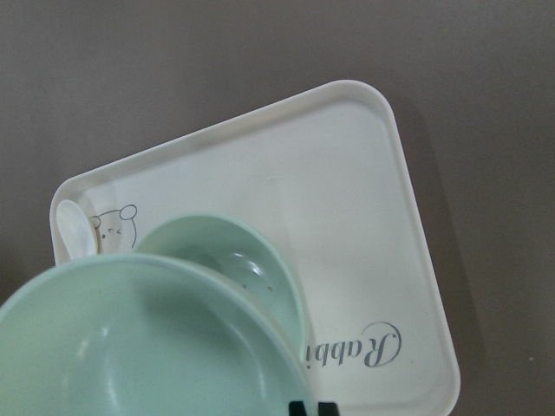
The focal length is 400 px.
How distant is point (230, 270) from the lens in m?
0.285

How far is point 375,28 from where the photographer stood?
0.264 meters

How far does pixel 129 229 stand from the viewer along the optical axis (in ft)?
1.099

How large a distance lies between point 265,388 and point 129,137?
9.42 inches

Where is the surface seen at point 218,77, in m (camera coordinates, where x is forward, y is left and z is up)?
(0.308, 0.046, 0.099)

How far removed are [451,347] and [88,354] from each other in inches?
7.87

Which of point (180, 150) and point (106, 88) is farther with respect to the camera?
point (106, 88)

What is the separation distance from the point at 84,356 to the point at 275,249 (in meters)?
0.130

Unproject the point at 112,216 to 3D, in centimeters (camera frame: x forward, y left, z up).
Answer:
(34.3, 14.2, -0.8)

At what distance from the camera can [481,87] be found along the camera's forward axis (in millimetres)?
238

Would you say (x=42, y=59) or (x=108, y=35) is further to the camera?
(x=42, y=59)

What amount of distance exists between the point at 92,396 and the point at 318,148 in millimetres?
194

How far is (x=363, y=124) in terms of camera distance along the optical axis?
262 mm

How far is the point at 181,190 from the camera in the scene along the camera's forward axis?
0.316 m

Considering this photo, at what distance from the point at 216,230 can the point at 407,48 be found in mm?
176

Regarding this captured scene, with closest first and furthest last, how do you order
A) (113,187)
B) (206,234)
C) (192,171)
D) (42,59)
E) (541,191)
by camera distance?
(541,191) → (206,234) → (192,171) → (113,187) → (42,59)

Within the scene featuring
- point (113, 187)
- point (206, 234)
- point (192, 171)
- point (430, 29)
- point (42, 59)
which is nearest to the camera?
point (430, 29)

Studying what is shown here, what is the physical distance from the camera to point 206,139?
0.307 meters

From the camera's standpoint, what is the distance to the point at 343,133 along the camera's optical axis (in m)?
0.267

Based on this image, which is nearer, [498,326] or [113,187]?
[498,326]

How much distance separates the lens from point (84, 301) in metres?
0.193

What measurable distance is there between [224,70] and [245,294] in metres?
0.175

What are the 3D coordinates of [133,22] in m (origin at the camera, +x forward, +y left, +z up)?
(0.344, 0.125, 0.159)
